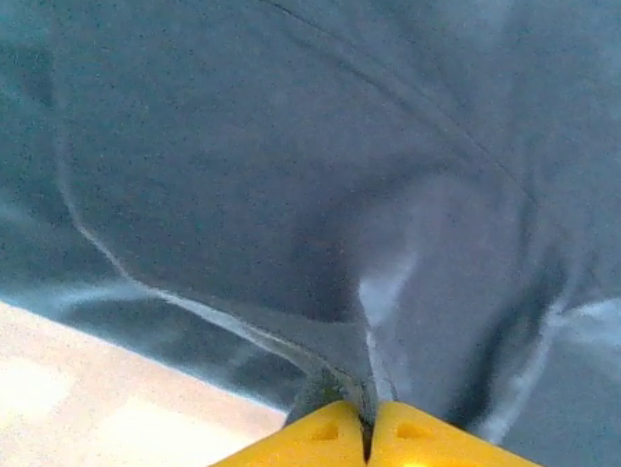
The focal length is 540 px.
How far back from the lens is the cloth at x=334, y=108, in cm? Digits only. 18.7
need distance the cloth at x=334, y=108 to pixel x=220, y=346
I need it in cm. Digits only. 9.0
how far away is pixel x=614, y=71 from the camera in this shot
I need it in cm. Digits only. 20.1
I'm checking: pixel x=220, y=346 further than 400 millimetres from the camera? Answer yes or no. No.
